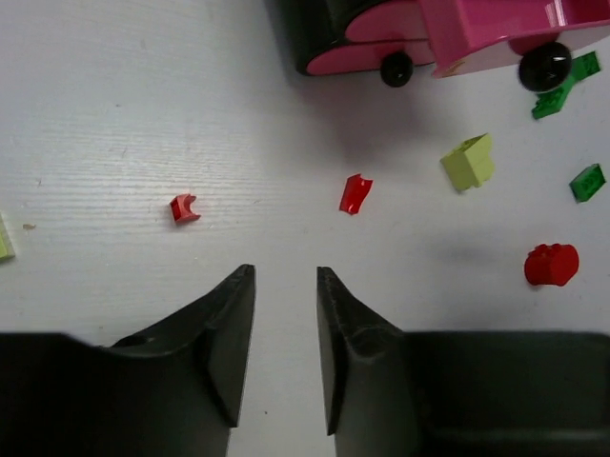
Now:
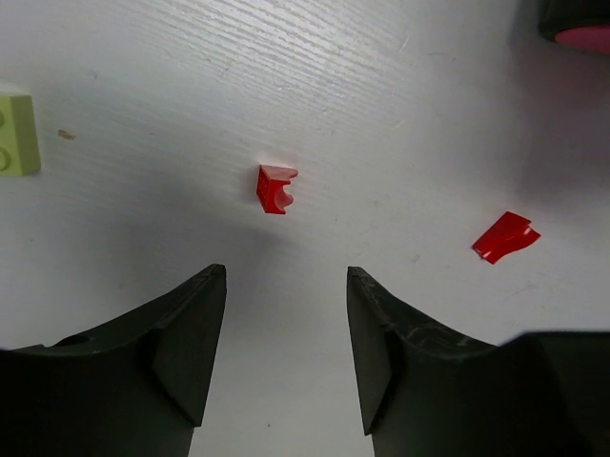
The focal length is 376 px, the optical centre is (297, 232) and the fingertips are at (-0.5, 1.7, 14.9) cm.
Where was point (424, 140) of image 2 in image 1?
[267, 153]
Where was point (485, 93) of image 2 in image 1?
[290, 114]
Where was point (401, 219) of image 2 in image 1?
[280, 207]
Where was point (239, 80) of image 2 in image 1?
[135, 155]
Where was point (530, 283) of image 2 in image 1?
[394, 219]
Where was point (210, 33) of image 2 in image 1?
[107, 134]
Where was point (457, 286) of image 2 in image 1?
[346, 239]
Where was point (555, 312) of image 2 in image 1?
[425, 234]
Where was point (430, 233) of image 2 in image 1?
[306, 210]
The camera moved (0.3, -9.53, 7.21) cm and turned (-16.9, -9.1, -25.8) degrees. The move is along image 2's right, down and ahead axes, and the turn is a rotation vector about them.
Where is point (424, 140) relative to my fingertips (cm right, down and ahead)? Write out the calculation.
Same point in image 1: (267, 153)
Lens distortion: small
With the camera's turn undone = (267, 153) rotated by (16.9, 9.1, 25.8) degrees = (394, 36)
Parallax in y = 36 − 140 = -104 px
Pixels from centre = 36 − 232 = -196 px
Depth = (focal length × move down − pixels from centre × move ahead) / parallax = (376 × (-9.53) − (-196) × 7.21) / (-104) = (-3583.28 − (-1413.16)) / (-104) = -2170.12 / (-104) = 20.9 cm
Right of the camera = (x − centre x) × depth / focal length = (424 − 297) × 20.9 / 376 = 7.1 cm
Down from the camera = (y − centre y) × depth / focal length = (140 − 232) × 20.9 / 376 = -5.1 cm
From the fingertips = (right, down, depth) − fingertips = (7.1, -5.1, 20.9) − (-0.5, 1.7, 14.9) = (7.6, -6.8, 6.0) cm
Would closing now pinch that exact spot? no
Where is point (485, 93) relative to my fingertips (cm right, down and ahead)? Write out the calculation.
Same point in image 1: (290, 114)
Lens distortion: small
With the camera's turn undone = (290, 114) rotated by (16.9, 9.1, 25.8) degrees = (441, 0)
Parallax in y = 0 − 93 = -93 px
Pixels from centre = 0 − 232 = -232 px
Depth = (focal length × move down − pixels from centre × move ahead) / parallax = (376 × (-9.53) − (-232) × 7.21) / (-93) = (-3583.28 − (-1672.72)) / (-93) = -1910.56 / (-93) = 20.5 cm
Right of the camera ≈ 10.4 cm
Down from the camera ≈ -7.7 cm
From the fingertips = (right, down, depth) − fingertips = (10.4, -7.7, 20.5) − (-0.5, 1.7, 14.9) = (10.9, -9.4, 5.6) cm
Would closing now pinch that exact spot? no
